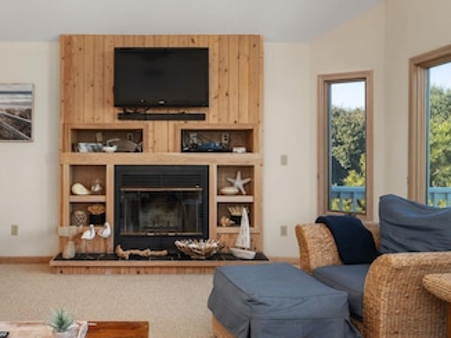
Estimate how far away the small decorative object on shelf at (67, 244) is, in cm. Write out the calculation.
Edge pixels: (70, 225), (63, 258)
Physical size ≈ 35.1 cm
Apparent size = √((70 - 63)² + (258 - 225)²) = 34 px
Focal length ≈ 460 px
Distance from the camera = focal length × physical size / apparent size = 460 × 35.1 / 34 = 474.9 cm
